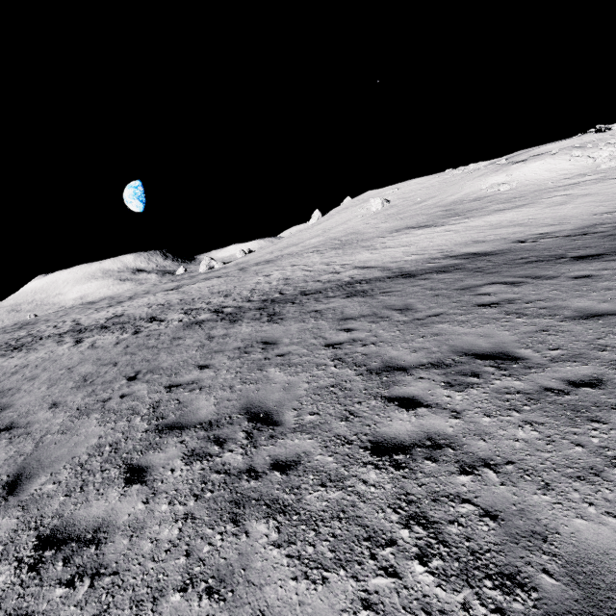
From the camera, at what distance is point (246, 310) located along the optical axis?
15.5 meters

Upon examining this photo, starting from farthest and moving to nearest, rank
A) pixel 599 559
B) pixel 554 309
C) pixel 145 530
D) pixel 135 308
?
pixel 135 308 > pixel 554 309 > pixel 145 530 > pixel 599 559

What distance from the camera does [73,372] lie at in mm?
11453

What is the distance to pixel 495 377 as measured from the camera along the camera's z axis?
471 centimetres

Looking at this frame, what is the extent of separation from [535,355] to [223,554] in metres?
5.24

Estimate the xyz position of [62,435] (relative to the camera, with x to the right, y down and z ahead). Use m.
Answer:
(-5.11, 2.65, 6.41)

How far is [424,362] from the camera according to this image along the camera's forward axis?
5730 millimetres

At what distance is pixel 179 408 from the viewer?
20.7 feet

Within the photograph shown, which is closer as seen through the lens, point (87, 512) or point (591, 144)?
point (87, 512)

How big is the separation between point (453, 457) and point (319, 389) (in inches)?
106

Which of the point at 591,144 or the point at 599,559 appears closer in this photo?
the point at 599,559

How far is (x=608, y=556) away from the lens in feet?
7.28

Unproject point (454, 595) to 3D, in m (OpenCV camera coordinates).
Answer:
(1.06, 2.07, 2.21)

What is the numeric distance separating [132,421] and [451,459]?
5.95 metres

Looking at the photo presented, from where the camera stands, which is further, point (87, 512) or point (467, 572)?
point (87, 512)

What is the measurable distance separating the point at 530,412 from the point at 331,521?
2767mm

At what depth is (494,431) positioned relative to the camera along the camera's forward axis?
12.0 ft

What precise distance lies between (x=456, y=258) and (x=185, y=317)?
1532 centimetres

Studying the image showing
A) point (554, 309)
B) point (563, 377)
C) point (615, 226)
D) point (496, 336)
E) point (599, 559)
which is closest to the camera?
point (599, 559)

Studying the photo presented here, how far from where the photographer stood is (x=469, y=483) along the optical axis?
306cm

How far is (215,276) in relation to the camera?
44406mm

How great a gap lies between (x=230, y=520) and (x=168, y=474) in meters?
1.52

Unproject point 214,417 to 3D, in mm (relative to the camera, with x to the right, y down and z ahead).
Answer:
(-1711, 1992, 5617)
